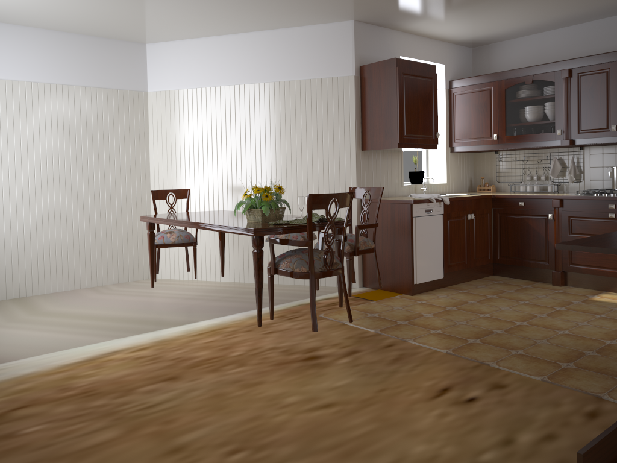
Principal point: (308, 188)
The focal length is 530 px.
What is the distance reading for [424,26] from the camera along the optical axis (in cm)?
513

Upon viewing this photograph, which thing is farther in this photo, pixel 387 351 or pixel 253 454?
pixel 387 351

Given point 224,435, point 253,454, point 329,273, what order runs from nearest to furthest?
1. point 253,454
2. point 224,435
3. point 329,273

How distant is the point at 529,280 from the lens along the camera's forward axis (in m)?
5.03

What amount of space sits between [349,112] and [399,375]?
8.89 ft

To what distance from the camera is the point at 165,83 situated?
18.0ft

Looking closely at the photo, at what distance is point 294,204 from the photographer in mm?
5082

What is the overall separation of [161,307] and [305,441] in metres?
2.53

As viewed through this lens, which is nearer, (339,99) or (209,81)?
(339,99)

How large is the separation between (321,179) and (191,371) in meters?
2.49

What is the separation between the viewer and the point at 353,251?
3.68 meters

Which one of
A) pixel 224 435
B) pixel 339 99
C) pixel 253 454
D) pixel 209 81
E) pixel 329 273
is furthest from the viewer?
pixel 209 81

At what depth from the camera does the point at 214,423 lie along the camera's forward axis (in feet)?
7.43

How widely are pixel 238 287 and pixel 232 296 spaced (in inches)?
14.8

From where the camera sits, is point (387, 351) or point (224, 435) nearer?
point (224, 435)

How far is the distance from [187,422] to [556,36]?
4.95 m

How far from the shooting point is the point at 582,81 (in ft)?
15.4

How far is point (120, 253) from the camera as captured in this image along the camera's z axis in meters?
5.38

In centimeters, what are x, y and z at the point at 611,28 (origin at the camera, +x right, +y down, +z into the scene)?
(280, -149, 492)

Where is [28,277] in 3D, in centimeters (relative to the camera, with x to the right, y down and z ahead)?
(-255, 80, 484)

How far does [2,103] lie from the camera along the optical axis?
185 inches

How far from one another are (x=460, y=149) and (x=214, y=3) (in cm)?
296

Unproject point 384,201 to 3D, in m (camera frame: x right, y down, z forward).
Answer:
(0.67, 0.11, 4.69)
